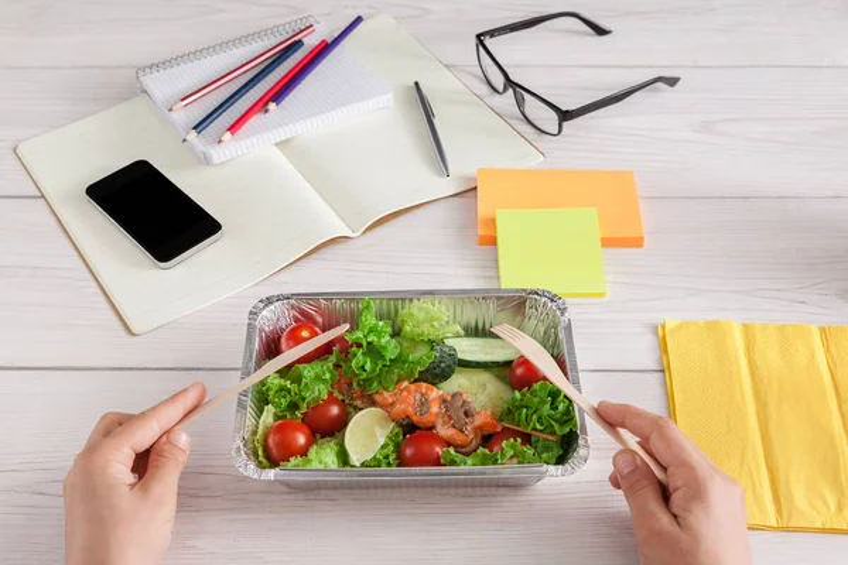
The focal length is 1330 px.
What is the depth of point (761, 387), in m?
0.841
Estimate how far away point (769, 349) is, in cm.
86.1
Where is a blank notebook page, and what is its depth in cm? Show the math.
Location: (294, 113)
Edge pixels: (153, 99), (385, 82)
Apparent size = sqrt((385 - 153)^2 + (99 - 82)^2) = 233 px
Real size ≈ 17.4 cm
Depth = focal length * real size / apparent size = 1330 * 17.4 / 233 = 99.3 cm
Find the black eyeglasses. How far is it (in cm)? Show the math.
Location: (530, 98)
Edge pixels: (478, 61), (676, 85)
Apparent size = sqrt((676 - 478)^2 + (85 - 61)^2) = 199 px
Real size ≈ 15.3 cm
Depth = focal length * real size / apparent size = 1330 * 15.3 / 199 = 102.3 cm
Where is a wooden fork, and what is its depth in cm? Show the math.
Location: (571, 391)
Edge pixels: (499, 325), (667, 480)
Apparent size = sqrt((667 - 499)^2 + (480 - 325)^2) = 229 px
Real size ≈ 13.7 cm
Depth = focal length * real size / apparent size = 1330 * 13.7 / 229 = 79.6 cm
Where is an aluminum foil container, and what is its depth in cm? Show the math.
Location: (389, 304)
Edge pixels: (239, 397), (575, 369)
Apparent size = sqrt((575 - 239)^2 + (397 - 369)^2) = 337 px
Real size ≈ 21.3 cm
Depth = focal length * real size / apparent size = 1330 * 21.3 / 337 = 84.1 cm
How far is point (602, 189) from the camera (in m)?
0.950
